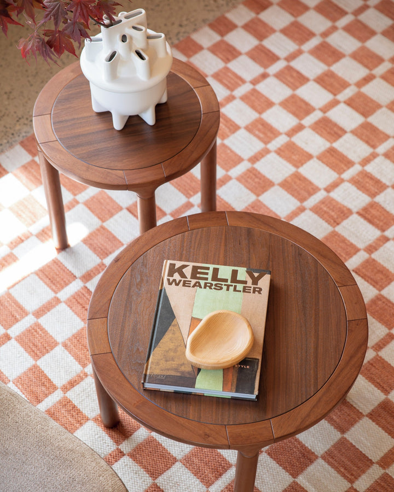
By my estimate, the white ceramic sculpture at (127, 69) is 2.17 m from the camera.
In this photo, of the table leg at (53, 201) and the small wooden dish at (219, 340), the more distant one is the table leg.
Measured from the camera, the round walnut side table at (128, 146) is 2.28 m away.
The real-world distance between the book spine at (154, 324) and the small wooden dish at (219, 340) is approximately 0.15 m.
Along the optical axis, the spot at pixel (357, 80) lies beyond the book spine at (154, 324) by 1.20 m.
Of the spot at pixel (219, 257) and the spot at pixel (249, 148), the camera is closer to the spot at pixel (219, 257).
